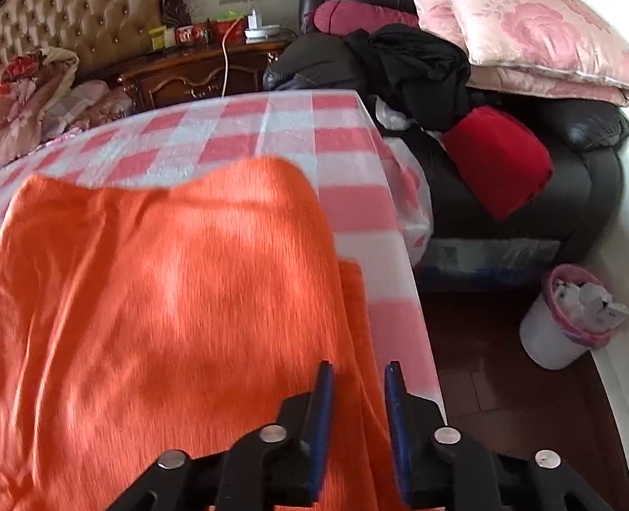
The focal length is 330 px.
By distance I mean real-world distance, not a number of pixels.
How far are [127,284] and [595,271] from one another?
41.26 inches

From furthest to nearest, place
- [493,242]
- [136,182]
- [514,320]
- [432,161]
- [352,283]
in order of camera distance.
[514,320], [493,242], [432,161], [136,182], [352,283]

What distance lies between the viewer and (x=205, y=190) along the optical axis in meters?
0.20

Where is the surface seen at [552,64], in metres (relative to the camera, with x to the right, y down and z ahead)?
(0.456, -0.413, 0.455)

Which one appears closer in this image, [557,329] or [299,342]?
[299,342]

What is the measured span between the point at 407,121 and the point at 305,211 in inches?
20.03

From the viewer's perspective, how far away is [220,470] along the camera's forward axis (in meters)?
0.07

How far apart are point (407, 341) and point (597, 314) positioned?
0.69 m

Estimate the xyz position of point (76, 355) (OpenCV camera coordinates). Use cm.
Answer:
(-12.6, 4.6, 13.3)

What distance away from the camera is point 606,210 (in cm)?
57.5

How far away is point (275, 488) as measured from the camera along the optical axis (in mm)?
60

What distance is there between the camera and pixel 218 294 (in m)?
0.15

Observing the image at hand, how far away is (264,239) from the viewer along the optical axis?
0.16m

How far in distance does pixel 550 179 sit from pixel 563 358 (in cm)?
46.7

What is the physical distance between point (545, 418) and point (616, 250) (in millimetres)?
501

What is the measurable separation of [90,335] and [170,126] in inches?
12.40

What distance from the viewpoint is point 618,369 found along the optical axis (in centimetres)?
57.6

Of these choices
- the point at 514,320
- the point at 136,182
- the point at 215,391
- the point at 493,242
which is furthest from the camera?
the point at 514,320

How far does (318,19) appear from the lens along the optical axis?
30.67 inches

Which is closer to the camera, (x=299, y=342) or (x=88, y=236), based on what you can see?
(x=299, y=342)

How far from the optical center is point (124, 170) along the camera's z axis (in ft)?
1.01

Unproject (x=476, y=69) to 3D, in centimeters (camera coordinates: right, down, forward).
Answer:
(30.8, -39.1, 53.4)

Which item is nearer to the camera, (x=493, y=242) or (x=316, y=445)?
(x=316, y=445)
